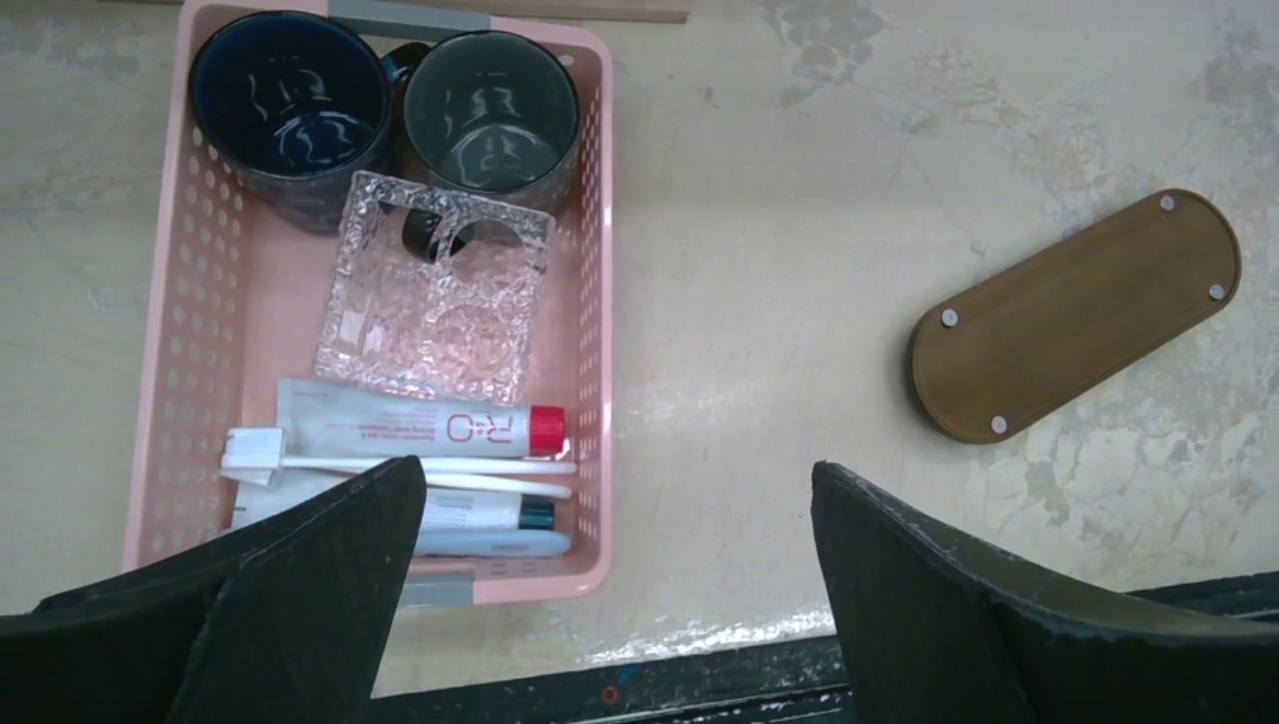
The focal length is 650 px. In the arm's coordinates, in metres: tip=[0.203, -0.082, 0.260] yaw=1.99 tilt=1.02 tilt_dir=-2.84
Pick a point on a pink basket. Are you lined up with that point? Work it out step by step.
Pink basket: pixel (242, 275)
Going straight down, the gripper lands at: (556, 475)
Offset right in the picture: about -0.181 m
Offset up in the picture: about 0.110 m
Picture right, in the arm's axes = (cos(yaw), sin(yaw)) = (cos(1.99), sin(1.99)) = (-0.407, 0.913)
Picture up, in the arm's axes = (-sin(yaw), cos(yaw)) = (-0.913, -0.407)
Move = offset right * picture right + offset up * picture up = -0.181 * (-0.407, 0.913) + 0.110 * (-0.913, -0.407) = (-0.027, -0.210) m
Goal = tip + move = (0.203, -0.082) + (-0.027, -0.210) = (0.176, -0.292) m
Length of the move = sqrt((-0.027)^2 + (-0.210)^2) = 0.212 m
Lined up (within 0.02 m)? 0.212 >= 0.02, so no
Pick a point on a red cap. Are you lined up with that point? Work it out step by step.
Red cap: pixel (548, 421)
Going straight down, the gripper lands at: (556, 475)
Offset right in the picture: about -0.007 m
Offset up in the picture: about 0.029 m
Picture right, in the arm's axes = (cos(yaw), sin(yaw)) = (cos(1.99), sin(1.99)) = (-0.407, 0.913)
Picture up, in the arm's axes = (-sin(yaw), cos(yaw)) = (-0.913, -0.407)
Move = offset right * picture right + offset up * picture up = -0.007 * (-0.407, 0.913) + 0.029 * (-0.913, -0.407) = (-0.024, -0.018) m
Goal = tip + move = (0.203, -0.082) + (-0.024, -0.018) = (0.179, -0.100) m
Length of the move = sqrt((-0.024)^2 + (-0.018)^2) = 0.030 m
Lined up (within 0.02 m)? 0.030 >= 0.02, so no
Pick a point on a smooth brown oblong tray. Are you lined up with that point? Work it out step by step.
Smooth brown oblong tray: pixel (1080, 309)
Going straight down, the gripper lands at: (556, 475)
Offset right in the picture: about 0.367 m
Offset up in the picture: about 0.117 m
Picture right, in the arm's axes = (cos(yaw), sin(yaw)) = (cos(1.99), sin(1.99)) = (-0.407, 0.913)
Picture up, in the arm's axes = (-sin(yaw), cos(yaw)) = (-0.913, -0.407)
Move = offset right * picture right + offset up * picture up = 0.367 * (-0.407, 0.913) + 0.117 * (-0.913, -0.407) = (-0.256, 0.287) m
Goal = tip + move = (0.203, -0.082) + (-0.256, 0.287) = (-0.053, 0.205) m
Length of the move = sqrt((-0.256)^2 + 0.287^2) = 0.385 m
Lined up (within 0.02 m)? 0.385 >= 0.02, so no
